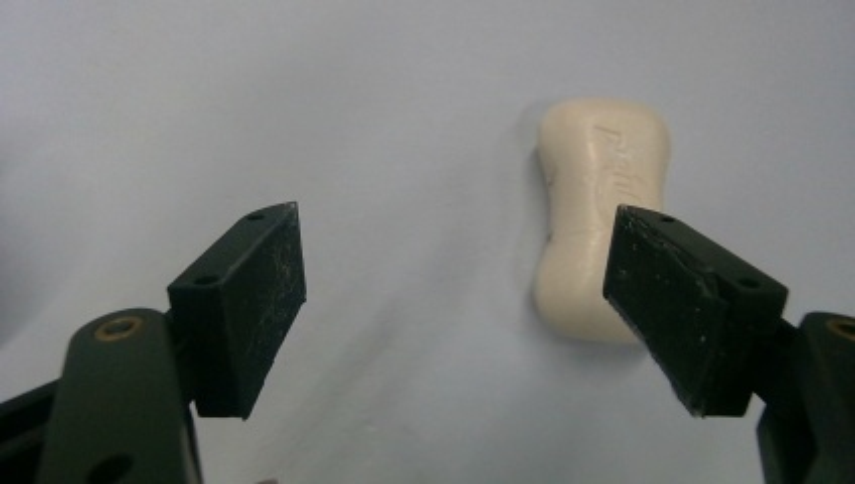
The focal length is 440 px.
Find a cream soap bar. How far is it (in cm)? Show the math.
Pixel: (601, 216)
Edge pixels: (587, 340), (607, 99)
Size in the image = √((607 − 587)² + (340 − 99)²) = 242 px
Actual size ≈ 9.1 cm
Distance = focal length × actual size / size in the image = 440 × 9.1 / 242 = 16.5 cm
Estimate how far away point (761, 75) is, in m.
0.21
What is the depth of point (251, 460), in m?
0.15
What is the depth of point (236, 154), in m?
0.19
